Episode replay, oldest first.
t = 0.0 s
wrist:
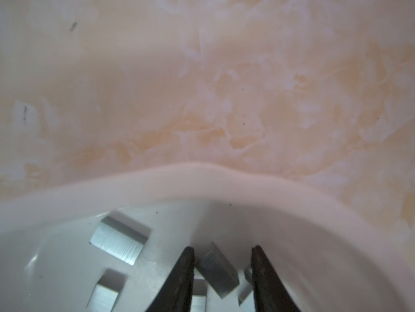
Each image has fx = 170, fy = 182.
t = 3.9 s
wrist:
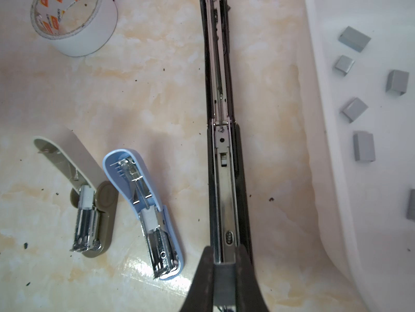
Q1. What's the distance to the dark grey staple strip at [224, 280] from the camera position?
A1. 7.5 centimetres

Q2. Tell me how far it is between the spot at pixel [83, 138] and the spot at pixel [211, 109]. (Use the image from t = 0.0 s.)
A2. 6.9 centimetres

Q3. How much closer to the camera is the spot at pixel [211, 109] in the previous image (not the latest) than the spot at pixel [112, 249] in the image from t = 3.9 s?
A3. 8.2 centimetres

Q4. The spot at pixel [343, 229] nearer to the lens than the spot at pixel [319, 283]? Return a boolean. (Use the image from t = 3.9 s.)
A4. True

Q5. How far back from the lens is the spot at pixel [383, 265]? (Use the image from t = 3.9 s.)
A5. 12.5 centimetres

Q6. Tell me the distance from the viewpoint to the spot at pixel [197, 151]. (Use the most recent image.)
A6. 17.6 centimetres

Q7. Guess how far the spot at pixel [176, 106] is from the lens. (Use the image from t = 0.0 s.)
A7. 9.4 centimetres

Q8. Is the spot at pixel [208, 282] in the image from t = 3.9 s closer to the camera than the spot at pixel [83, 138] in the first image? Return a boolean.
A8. True

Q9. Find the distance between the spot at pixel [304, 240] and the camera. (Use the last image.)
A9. 14.2 centimetres

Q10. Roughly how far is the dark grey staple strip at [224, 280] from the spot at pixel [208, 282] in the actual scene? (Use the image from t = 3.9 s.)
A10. 1.0 centimetres

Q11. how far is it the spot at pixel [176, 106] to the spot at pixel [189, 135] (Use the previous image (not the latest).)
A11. 1.6 centimetres

